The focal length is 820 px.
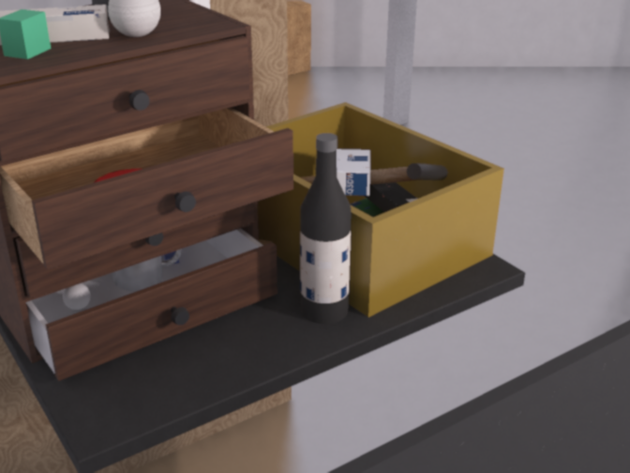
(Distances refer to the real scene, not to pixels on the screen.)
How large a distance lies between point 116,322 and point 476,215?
0.620 metres

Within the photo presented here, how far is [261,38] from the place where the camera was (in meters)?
1.823

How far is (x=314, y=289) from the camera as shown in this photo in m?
1.260

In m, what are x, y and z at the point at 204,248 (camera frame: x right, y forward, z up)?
(-0.198, 1.462, -0.021)

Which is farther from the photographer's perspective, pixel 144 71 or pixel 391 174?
pixel 391 174

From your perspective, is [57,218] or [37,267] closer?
[57,218]

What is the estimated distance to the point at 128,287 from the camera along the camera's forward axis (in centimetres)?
134.0

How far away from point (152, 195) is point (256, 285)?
30.5 centimetres

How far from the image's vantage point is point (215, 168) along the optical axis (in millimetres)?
1099

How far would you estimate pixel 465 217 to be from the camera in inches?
53.91

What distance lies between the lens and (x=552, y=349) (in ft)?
8.605

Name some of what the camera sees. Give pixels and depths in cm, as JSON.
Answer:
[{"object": "bottle", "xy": [324, 240], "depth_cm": 121.2}, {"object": "block", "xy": [23, 34], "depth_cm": 104.3}, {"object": "box", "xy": [56, 24], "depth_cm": 111.2}, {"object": "ball", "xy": [76, 297], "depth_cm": 126.9}]

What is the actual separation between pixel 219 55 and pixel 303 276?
356mm

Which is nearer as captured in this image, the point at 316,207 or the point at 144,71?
the point at 144,71

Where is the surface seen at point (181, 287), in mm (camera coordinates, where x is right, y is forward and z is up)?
(-199, 1213, -76)

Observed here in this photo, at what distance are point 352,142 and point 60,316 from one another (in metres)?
0.685

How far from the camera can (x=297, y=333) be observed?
1267 mm

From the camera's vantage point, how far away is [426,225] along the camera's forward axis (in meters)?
1.308
